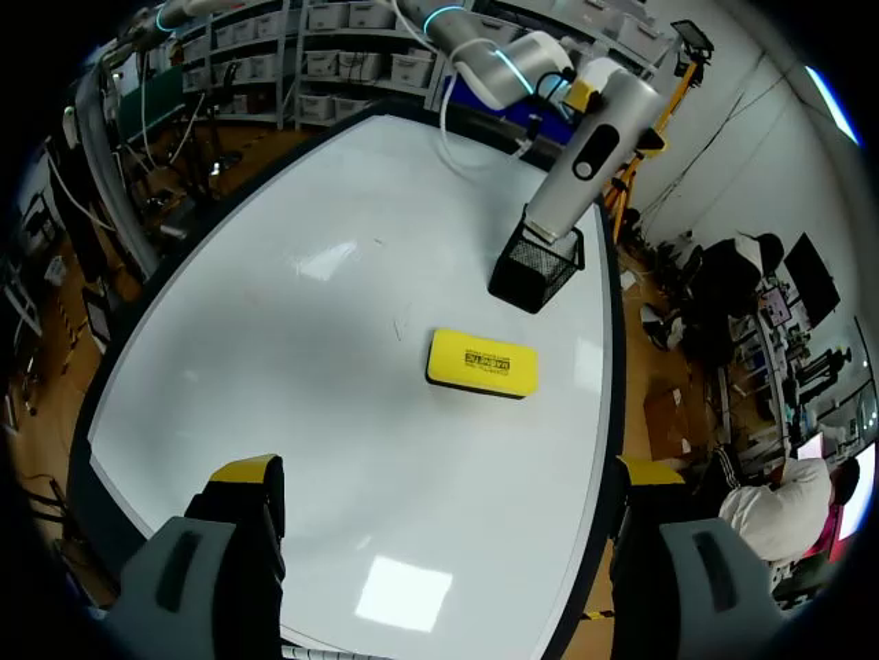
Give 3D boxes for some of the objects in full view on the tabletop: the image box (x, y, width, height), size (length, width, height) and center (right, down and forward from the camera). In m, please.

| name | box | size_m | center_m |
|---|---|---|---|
| yellow whiteboard eraser | [426, 329, 112, 70] | [0.108, 0.053, 0.026] | [0.042, 0.038, 0.281] |

